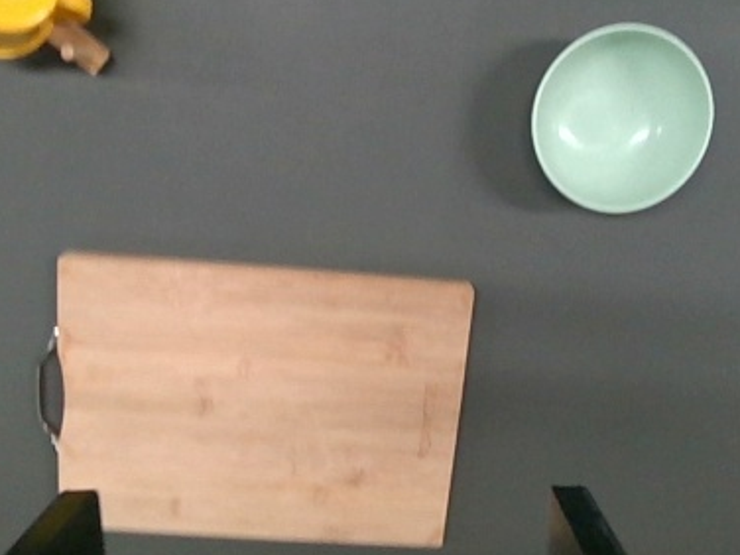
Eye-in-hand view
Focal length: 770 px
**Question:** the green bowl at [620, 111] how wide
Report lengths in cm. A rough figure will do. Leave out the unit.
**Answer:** 13

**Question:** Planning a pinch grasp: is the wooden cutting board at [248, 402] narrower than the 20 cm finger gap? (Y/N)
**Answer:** N

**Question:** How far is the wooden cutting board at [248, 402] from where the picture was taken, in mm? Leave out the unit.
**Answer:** 628

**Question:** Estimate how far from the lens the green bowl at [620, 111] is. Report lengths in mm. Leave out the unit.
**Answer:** 594

